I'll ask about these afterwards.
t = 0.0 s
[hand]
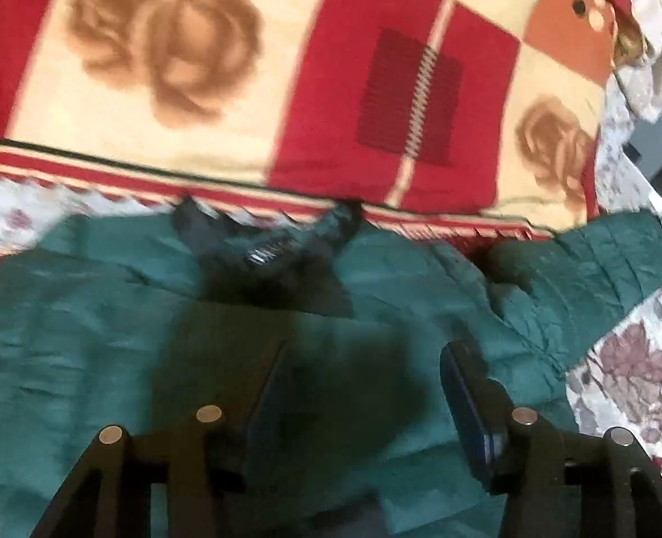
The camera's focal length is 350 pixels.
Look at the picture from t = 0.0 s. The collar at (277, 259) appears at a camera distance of 29 cm.
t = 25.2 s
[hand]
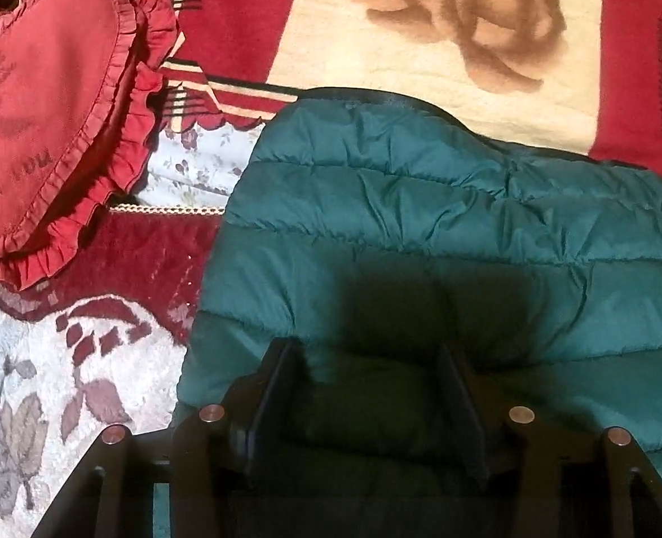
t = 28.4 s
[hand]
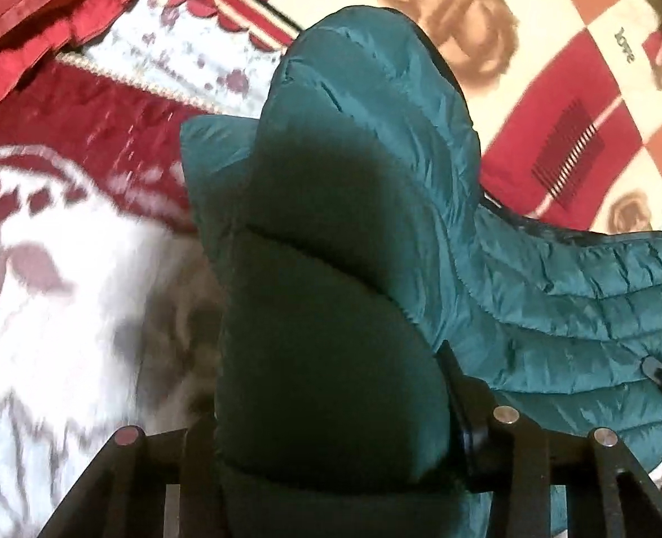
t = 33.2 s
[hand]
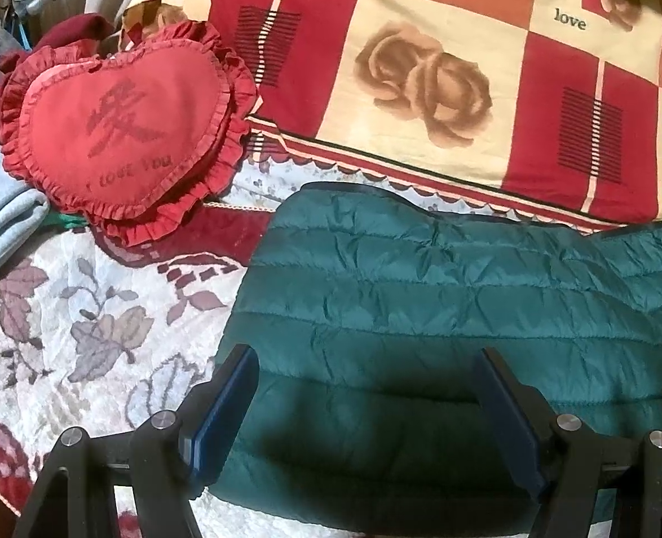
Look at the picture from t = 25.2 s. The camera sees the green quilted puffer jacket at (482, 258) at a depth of 13 cm.
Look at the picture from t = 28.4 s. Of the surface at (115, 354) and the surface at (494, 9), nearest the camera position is the surface at (115, 354).
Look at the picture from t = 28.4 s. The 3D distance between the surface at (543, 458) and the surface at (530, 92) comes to 41 cm.
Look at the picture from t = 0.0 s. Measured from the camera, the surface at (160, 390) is 16 cm away.
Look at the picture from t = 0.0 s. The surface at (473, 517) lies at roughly 16 cm from the camera.
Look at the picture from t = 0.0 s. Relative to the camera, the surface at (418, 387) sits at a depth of 22 cm.
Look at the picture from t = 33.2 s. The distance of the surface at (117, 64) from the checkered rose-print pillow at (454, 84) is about 53 cm.
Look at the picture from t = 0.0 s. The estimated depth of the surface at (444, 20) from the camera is 30 cm.
